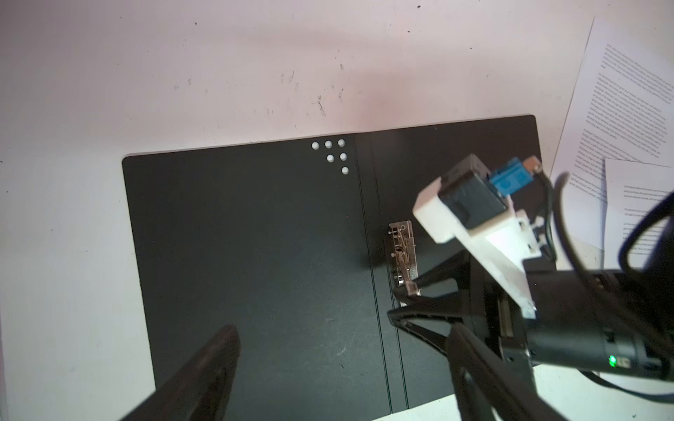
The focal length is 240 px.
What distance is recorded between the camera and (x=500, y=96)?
1.014 feet

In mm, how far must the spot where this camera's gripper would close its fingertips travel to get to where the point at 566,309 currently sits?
145

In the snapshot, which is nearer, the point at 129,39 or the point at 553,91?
the point at 129,39

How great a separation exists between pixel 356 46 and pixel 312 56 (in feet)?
0.18

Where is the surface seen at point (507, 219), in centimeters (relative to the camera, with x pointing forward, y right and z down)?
(13.0, 9.4, 0.6)

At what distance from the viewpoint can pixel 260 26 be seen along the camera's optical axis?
10.15 inches

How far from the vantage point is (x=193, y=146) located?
243 mm

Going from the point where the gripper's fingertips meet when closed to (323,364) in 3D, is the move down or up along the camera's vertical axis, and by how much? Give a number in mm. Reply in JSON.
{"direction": "down", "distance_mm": 111}

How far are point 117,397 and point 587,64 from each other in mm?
682

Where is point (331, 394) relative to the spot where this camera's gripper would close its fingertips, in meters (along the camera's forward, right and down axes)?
(0.165, -0.006, 0.142)

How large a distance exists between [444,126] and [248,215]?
0.25 metres

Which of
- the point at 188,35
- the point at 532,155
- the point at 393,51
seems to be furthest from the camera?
the point at 532,155

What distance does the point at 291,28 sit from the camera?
26.4 centimetres

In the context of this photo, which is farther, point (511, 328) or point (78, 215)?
point (78, 215)

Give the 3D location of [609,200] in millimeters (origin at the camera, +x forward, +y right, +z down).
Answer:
(335, 386, -9)

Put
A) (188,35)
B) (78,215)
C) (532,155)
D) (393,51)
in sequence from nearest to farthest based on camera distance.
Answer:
(78,215) < (188,35) < (393,51) < (532,155)

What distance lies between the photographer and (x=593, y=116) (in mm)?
335

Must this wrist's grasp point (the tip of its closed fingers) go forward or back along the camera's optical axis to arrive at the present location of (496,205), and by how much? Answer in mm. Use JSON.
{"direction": "forward", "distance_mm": 37}

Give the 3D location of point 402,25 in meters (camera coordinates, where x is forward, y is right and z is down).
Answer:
(0.287, 0.079, -0.207)

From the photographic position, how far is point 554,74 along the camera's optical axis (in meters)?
0.33

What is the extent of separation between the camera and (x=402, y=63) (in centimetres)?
28.6

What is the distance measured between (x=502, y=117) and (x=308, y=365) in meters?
0.37

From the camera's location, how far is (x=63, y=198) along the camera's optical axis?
0.22m

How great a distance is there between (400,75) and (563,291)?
0.823 ft

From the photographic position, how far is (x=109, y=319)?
22.6 cm

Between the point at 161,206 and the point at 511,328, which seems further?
the point at 161,206

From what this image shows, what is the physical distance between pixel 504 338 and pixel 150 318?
298 millimetres
